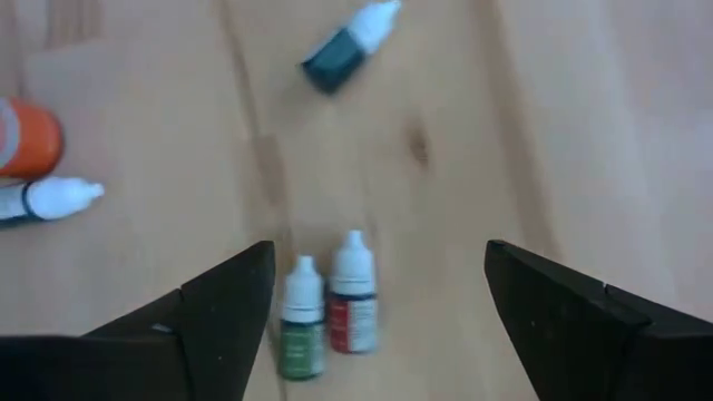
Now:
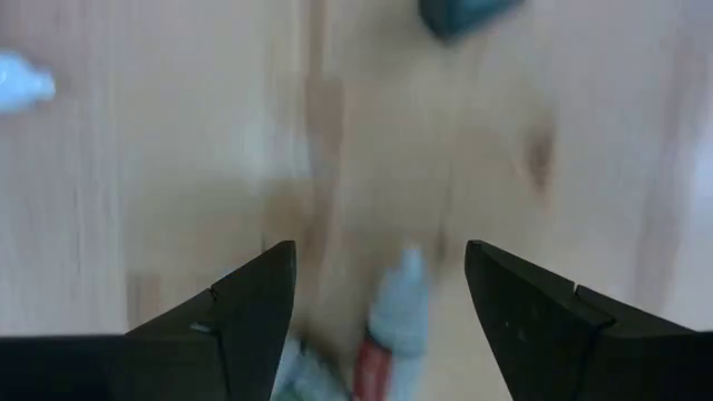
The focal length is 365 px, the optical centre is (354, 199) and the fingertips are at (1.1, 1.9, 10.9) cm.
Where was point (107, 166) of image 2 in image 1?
[141, 232]
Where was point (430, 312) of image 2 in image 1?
[376, 268]
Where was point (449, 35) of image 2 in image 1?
[332, 89]
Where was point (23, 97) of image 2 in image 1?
[86, 200]
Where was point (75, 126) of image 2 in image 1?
[117, 210]
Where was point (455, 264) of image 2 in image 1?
[385, 235]
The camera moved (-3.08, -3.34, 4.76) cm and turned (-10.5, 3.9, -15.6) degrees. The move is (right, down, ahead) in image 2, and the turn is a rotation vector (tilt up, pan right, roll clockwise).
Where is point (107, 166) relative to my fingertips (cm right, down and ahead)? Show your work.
Same point in image 1: (141, 232)
Lens distortion: small
Without the rotation = (141, 232) rotated by (10.5, -3.9, 15.6) degrees = (111, 100)
Shift in y = 100 - 166 = -66 px
Pixels from centre = 100 - 199 = -99 px
Depth = (focal length * move down - pixels from centre * move ahead) / shift = (365 * (-3.34) - (-99) * 4.76) / (-66) = (-1219.1 - (-471.24)) / (-66) = -747.86 / (-66) = 11.3 cm
Right of the camera ≈ -7.8 cm
Down from the camera ≈ -1.0 cm
Offset = (right, down, depth) - fingertips = (-7.8, -1.0, 11.3) - (1.1, 1.9, 10.9) = (-8.9, -2.9, 0.4) cm
Between the fingers? no
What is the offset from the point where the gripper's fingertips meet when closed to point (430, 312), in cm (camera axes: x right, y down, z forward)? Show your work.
Same point in image 1: (376, 268)
Lens distortion: small
Without the rotation = (376, 268) rotated by (10.5, -3.9, 15.6) degrees = (341, 201)
Shift in y = 201 - 312 = -111 px
Pixels from centre = 201 - 199 = 2 px
Depth = (focal length * move down - pixels from centre * move ahead) / shift = (365 * (-3.34) - 2 * 4.76) / (-111) = (-1219.1 - 9.52) / (-111) = -1228.62 / (-111) = 11.1 cm
Right of the camera = (x - centre x) * depth / focal length = (430 - 354) * 11.1 / 365 = 2.3 cm
Down from the camera = (y - centre y) * depth / focal length = (312 - 199) * 11.1 / 365 = 3.4 cm
Offset = (right, down, depth) - fingertips = (2.3, 3.4, 11.1) - (1.1, 1.9, 10.9) = (1.2, 1.5, 0.2) cm
Between the fingers? maybe
